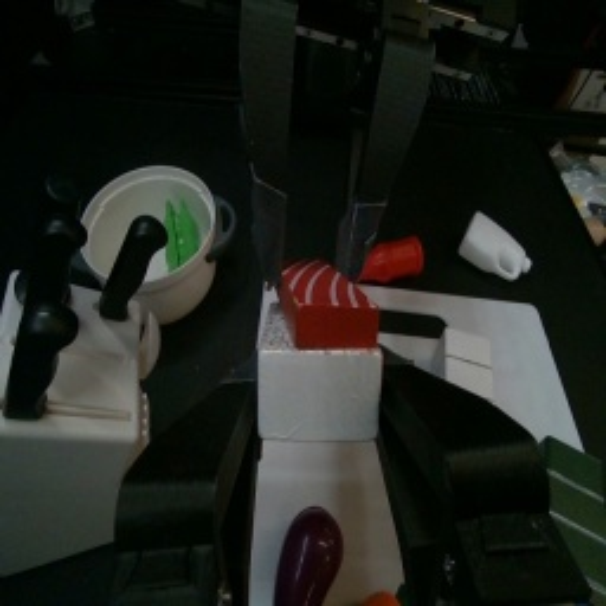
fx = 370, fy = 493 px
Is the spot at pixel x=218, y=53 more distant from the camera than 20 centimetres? Yes.
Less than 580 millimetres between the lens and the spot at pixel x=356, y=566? Yes.
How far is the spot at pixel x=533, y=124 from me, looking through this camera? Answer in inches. 20.9
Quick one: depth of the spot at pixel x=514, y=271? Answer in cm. 37.1
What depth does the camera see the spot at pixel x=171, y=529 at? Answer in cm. 6.9
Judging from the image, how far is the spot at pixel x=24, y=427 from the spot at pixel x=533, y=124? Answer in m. 0.631
